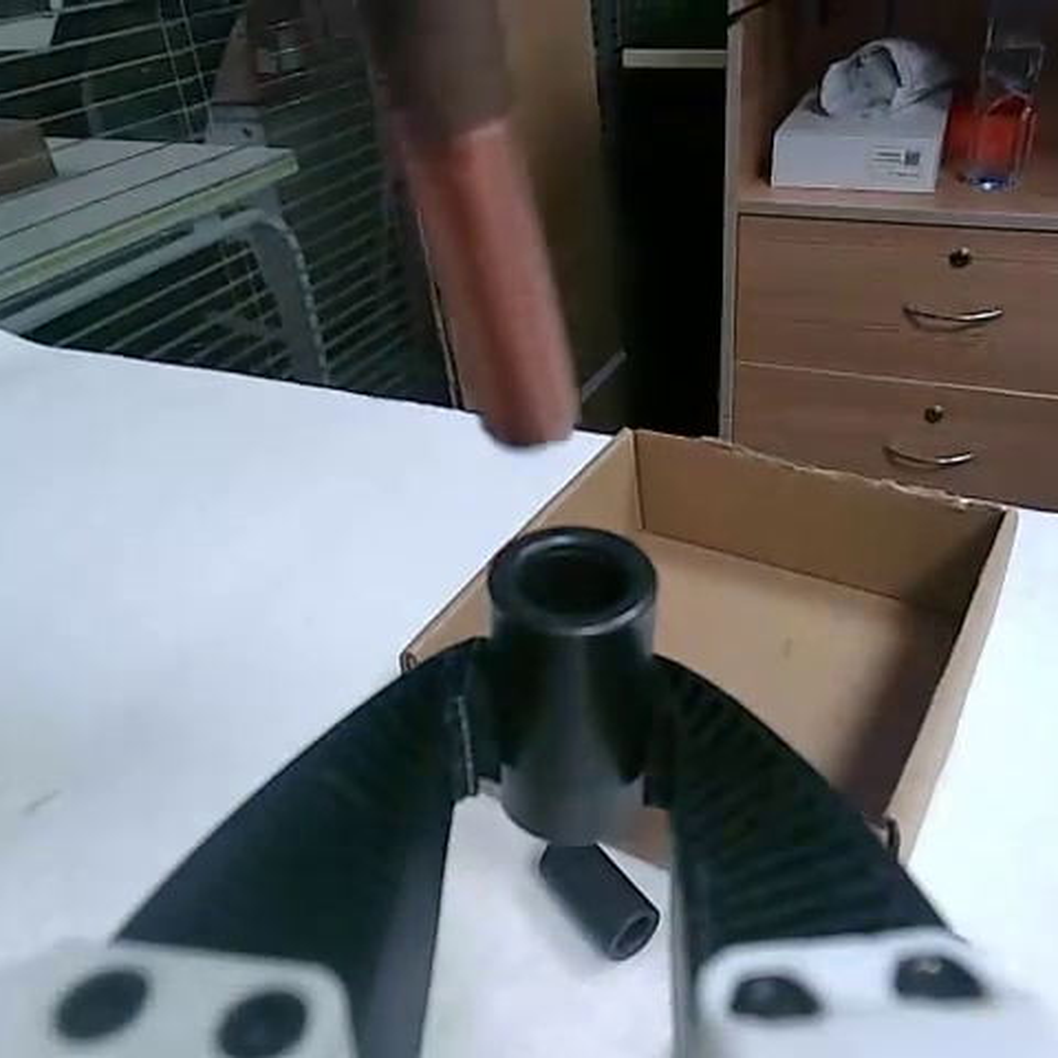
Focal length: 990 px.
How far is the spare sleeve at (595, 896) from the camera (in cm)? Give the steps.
Real size ~ 1.9 cm
Opposite edges: (571, 919), (623, 872)
Size in pixels = sqrt((623 - 571)**2 + (919 - 872)**2) = 70 px
Distance = focal length * real size / size in pixels = 990 * 1.9 / 70 = 26.9 cm
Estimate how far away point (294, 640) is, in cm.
39.2
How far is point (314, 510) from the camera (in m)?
0.470
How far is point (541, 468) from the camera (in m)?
0.491
